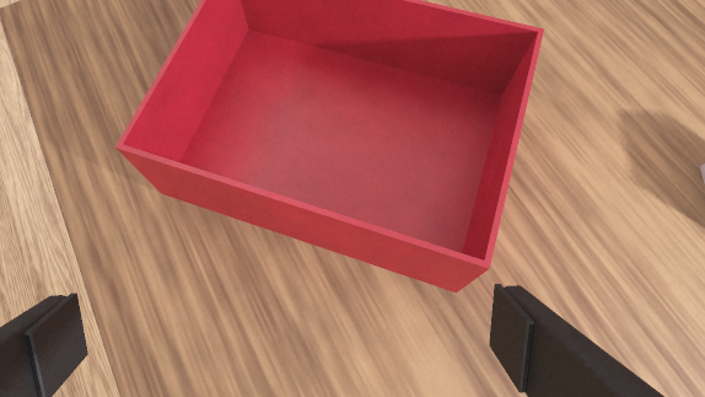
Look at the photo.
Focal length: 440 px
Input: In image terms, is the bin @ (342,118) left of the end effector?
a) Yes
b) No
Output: b
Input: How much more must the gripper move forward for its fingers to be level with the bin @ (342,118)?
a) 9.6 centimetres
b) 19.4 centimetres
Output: b
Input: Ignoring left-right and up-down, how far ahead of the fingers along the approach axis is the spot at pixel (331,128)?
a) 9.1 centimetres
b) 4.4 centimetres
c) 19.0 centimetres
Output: c
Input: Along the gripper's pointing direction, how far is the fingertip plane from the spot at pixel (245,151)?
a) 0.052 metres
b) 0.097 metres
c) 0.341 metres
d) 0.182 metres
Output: d
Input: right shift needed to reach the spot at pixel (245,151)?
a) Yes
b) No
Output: b
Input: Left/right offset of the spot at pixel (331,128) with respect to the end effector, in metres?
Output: 0.015 metres right
